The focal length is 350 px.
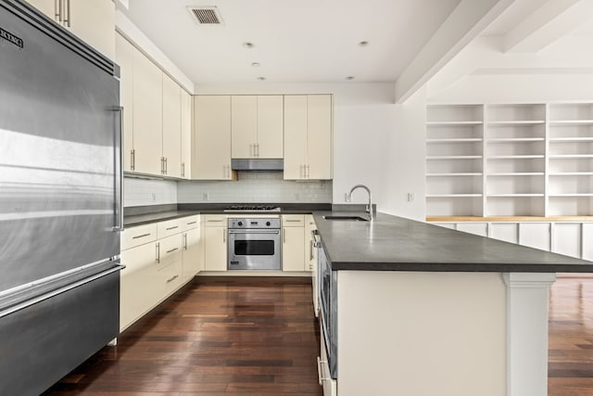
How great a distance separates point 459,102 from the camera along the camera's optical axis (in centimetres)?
478

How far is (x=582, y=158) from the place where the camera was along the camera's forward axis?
4816mm

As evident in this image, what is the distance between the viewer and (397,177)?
15.2 feet

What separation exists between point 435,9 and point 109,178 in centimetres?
271

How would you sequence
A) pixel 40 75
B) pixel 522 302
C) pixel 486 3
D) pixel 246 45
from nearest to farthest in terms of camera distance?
pixel 522 302 < pixel 40 75 < pixel 486 3 < pixel 246 45

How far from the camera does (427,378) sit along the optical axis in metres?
1.25

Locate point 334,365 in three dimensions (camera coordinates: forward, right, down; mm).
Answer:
(1288, 140, 625)

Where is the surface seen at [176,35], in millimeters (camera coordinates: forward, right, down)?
(3219, -1117, -1509)

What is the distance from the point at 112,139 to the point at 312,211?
256cm

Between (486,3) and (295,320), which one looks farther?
(295,320)

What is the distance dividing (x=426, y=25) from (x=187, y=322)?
330 centimetres

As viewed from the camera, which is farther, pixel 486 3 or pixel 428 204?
pixel 428 204

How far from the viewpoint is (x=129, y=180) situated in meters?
3.66

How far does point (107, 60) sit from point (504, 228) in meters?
4.89

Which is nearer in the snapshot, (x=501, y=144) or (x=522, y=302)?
(x=522, y=302)

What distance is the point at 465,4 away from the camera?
2510 millimetres

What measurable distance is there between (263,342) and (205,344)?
1.41 ft

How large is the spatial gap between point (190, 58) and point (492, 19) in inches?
115

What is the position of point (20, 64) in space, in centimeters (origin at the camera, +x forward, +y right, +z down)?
(153, -122, -59)

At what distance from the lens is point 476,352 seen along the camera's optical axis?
1244 mm

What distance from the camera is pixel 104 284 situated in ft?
7.25

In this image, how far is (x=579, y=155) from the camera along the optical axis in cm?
473

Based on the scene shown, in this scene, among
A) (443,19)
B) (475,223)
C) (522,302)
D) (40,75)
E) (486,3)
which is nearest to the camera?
(522,302)
